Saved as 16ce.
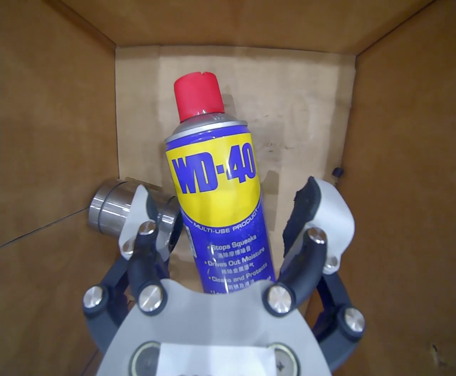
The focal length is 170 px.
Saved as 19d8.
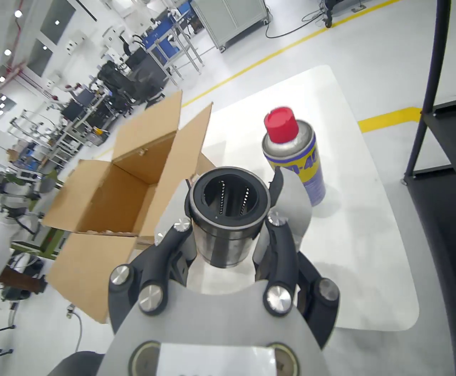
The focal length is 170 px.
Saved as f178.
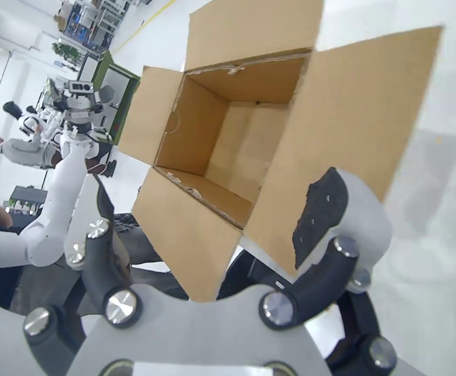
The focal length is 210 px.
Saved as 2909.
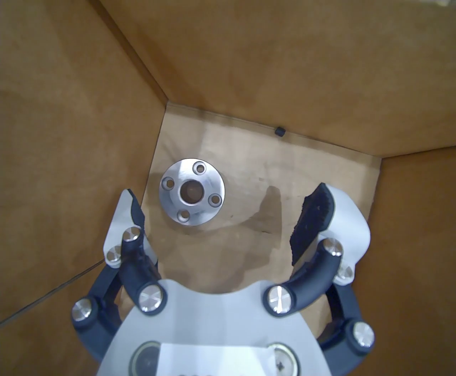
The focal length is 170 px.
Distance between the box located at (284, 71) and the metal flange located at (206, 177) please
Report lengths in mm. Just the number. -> 100
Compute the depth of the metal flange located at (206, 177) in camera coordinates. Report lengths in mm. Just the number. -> 156
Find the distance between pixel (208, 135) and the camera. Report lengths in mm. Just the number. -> 162
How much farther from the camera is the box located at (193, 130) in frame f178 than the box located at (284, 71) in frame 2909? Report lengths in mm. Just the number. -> 417
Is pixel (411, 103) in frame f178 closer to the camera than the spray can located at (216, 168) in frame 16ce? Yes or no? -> No
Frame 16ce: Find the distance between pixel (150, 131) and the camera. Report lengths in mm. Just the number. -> 163
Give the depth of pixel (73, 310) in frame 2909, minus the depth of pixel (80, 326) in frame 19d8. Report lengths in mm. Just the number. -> -1303
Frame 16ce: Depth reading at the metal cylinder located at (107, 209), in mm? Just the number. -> 139
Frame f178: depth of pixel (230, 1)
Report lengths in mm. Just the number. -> 317
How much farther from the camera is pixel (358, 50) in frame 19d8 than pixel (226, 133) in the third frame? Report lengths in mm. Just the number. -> 706
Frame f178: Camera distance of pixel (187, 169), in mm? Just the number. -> 531
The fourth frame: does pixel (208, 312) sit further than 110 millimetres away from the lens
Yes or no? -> No
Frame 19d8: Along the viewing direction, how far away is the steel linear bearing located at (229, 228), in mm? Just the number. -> 92
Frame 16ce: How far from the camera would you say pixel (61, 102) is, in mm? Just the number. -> 109
